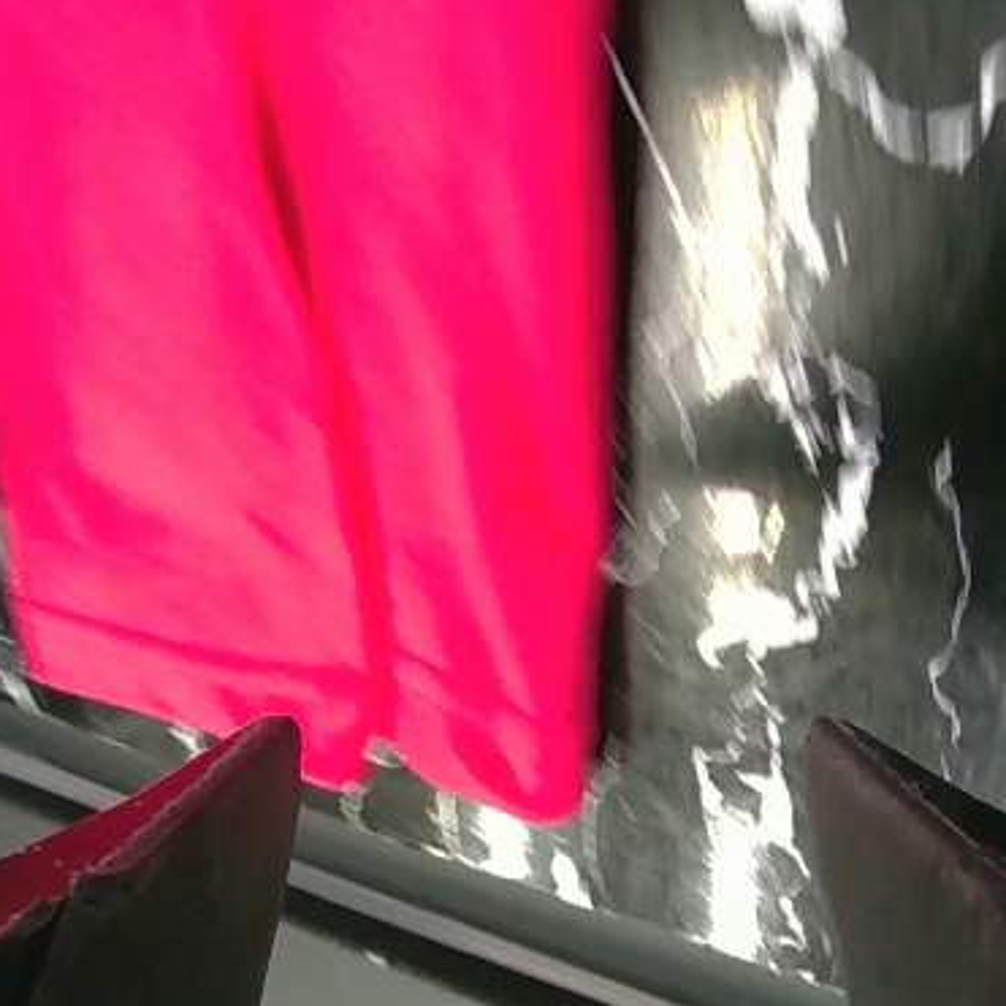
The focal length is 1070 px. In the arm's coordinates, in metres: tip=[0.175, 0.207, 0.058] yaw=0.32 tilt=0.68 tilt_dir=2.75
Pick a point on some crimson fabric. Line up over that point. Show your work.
Crimson fabric: at (258, 204)
Going straight down, the gripper lands at: (694, 615)
Offset right in the image ≈ -0.079 m
Offset up in the image ≈ 0.066 m
Image right, in the arm's axes = (cos(yaw), sin(yaw)) = (cos(0.32), sin(0.32)) = (0.949, 0.315)
Image up, in the arm's axes = (-sin(yaw), cos(yaw)) = (-0.315, 0.949)
Move = offset right × image right + offset up × image up = -0.079 × (0.949, 0.315) + 0.066 × (-0.315, 0.949) = (-0.096, 0.038) m
Target = tip + move = (0.175, 0.207) + (-0.096, 0.038) = (0.079, 0.245) m
Distance to move = √((-0.096)² + 0.038²) = 0.103 m
Lined up already (within 0.02 m)? 0.103 ≥ 0.02, so no
